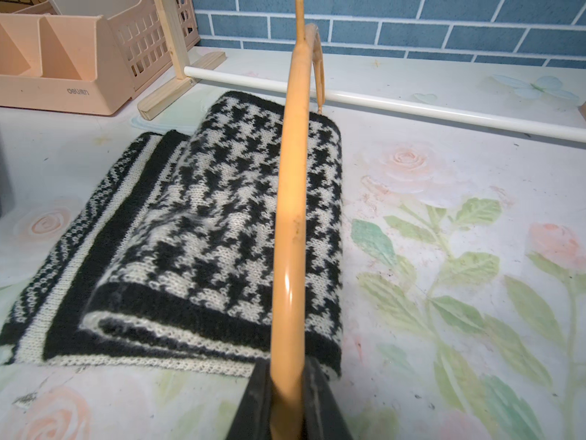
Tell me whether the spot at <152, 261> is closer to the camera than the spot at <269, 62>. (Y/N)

Y

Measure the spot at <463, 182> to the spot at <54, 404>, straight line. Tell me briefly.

Just about 38.9cm.

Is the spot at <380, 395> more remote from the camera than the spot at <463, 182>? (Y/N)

N

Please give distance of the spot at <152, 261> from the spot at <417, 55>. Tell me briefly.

Close to 60.7cm.

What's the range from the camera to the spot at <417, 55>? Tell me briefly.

52.2cm from the camera.

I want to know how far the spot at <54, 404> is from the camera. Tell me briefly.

Around 14.2cm.

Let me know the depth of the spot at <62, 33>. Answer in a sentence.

I'd say 33.3cm.

